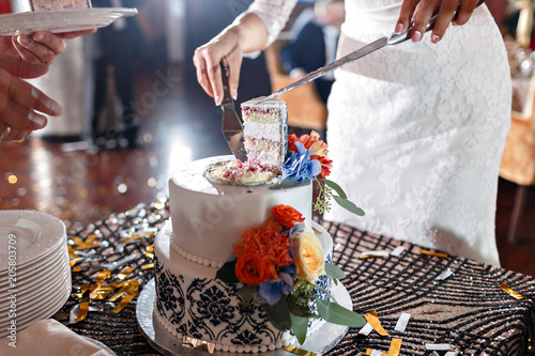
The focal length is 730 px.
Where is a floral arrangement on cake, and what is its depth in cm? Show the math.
Pixel: (286, 274)
Opposite edges: (249, 229), (352, 326)
Size in pixels = sqrt((352 - 249)^2 + (326 - 229)^2) = 141 px
Actual size: about 17.8 cm
Depth = focal length * actual size / size in pixels = 730 * 17.8 / 141 = 92.2 cm
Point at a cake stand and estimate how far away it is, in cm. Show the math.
Pixel: (177, 347)
Opposite edges: (138, 326), (348, 328)
Size in pixels = sqrt((348 - 138)^2 + (328 - 326)^2) = 210 px
Actual size: about 28.8 cm
Depth = focal length * actual size / size in pixels = 730 * 28.8 / 210 = 100.1 cm
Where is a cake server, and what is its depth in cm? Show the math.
Pixel: (231, 120)
Opposite edges: (222, 63), (241, 160)
Size in pixels = sqrt((241 - 222)^2 + (160 - 63)^2) = 99 px
Actual size: about 15.5 cm
Depth = focal length * actual size / size in pixels = 730 * 15.5 / 99 = 114.3 cm
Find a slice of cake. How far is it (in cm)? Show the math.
Pixel: (259, 144)
Opposite edges: (241, 183), (278, 99)
Size in pixels = sqrt((278 - 241)^2 + (183 - 99)^2) = 92 px
Actual size: about 12.7 cm
Depth = focal length * actual size / size in pixels = 730 * 12.7 / 92 = 100.8 cm
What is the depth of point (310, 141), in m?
1.04
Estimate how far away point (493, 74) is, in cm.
127.6
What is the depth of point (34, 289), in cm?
98.9
